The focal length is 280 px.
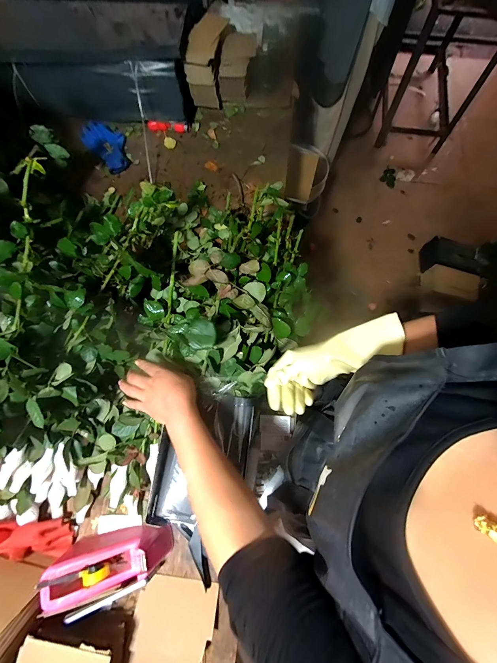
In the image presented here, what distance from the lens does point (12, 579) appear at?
1.806 ft

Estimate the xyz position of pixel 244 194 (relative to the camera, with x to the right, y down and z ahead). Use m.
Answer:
(-0.011, -0.398, 0.811)

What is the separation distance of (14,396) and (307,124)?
1580 millimetres

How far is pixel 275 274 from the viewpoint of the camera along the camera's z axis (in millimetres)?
635

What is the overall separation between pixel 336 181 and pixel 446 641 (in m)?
1.972

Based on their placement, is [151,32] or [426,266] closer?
[151,32]

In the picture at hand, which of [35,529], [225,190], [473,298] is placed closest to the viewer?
[35,529]

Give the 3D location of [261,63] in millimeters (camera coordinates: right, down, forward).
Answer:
(40, -803, 832)

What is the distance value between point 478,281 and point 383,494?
156.0cm

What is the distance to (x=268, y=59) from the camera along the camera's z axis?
847 millimetres

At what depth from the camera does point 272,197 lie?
0.617 meters

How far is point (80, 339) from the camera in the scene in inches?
21.75

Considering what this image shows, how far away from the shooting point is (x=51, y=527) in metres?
0.563

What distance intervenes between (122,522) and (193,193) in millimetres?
847

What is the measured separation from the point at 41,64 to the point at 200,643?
4.732 ft

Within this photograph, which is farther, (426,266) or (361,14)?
(426,266)

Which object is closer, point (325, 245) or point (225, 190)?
point (225, 190)

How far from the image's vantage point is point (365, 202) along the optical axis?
1764mm

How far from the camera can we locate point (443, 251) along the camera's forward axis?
4.627 feet

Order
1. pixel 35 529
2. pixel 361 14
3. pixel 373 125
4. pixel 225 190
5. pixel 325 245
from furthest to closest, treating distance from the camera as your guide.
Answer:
pixel 373 125 > pixel 325 245 > pixel 361 14 > pixel 225 190 > pixel 35 529

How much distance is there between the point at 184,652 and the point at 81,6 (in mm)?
1968

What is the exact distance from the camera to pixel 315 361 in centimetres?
46.2

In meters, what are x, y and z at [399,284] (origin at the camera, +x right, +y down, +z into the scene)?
(0.876, -0.272, 1.614)
